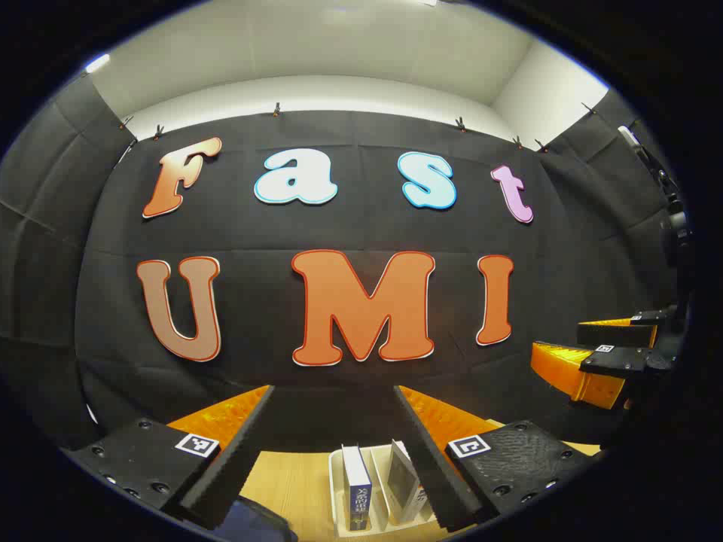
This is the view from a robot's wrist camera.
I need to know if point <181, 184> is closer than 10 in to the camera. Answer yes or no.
no
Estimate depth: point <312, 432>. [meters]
0.525
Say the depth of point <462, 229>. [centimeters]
64.7
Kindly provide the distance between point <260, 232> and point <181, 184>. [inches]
13.7
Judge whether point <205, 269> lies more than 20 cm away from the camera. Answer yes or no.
yes
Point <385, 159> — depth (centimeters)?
65.1
